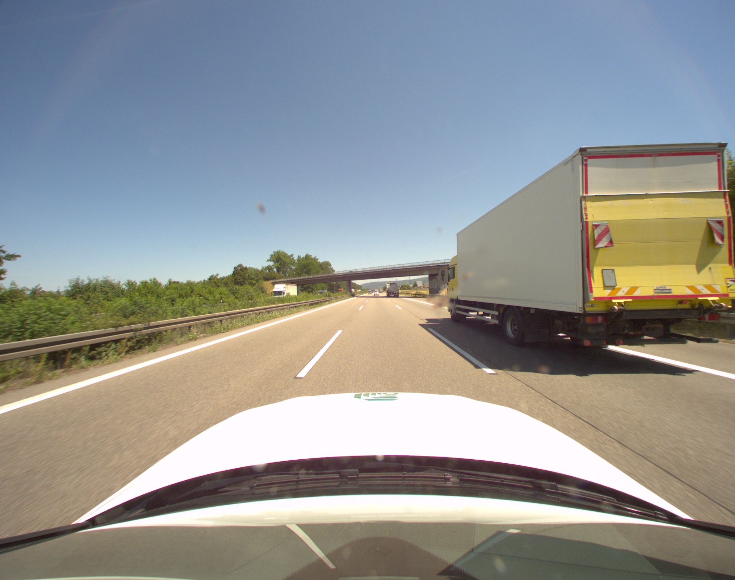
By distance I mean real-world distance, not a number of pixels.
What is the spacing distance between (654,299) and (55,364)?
10907 millimetres

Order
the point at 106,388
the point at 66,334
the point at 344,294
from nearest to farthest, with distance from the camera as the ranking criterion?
the point at 106,388 → the point at 66,334 → the point at 344,294

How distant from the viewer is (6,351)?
15.6 feet

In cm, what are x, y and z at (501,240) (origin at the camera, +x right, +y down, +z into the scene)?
(367, -136, 783)

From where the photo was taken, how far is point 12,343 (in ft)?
17.9

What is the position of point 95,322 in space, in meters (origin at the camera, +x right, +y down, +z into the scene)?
(-6.47, 0.78, 6.42)

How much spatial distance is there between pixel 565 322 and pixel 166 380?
25.9 feet

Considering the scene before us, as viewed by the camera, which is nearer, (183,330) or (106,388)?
(106,388)

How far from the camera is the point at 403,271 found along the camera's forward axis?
6301cm

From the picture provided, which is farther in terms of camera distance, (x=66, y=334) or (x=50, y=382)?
(x=66, y=334)

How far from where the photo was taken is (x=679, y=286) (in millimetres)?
3768

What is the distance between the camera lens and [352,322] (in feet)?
44.7

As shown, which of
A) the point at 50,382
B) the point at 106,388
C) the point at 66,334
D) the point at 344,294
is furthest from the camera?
the point at 344,294

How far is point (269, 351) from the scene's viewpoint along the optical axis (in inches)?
275

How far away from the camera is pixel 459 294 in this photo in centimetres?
1221

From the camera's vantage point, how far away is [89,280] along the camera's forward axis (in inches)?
1280

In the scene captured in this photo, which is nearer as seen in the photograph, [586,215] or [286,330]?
[586,215]

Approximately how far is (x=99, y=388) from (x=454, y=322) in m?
11.7

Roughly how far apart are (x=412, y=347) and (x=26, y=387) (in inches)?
292

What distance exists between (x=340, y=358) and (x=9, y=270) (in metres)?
55.9

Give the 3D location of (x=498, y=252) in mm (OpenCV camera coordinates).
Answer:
(3679, -1041, 8034)

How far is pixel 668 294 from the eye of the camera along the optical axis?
3767 millimetres

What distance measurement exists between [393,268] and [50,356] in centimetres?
6071
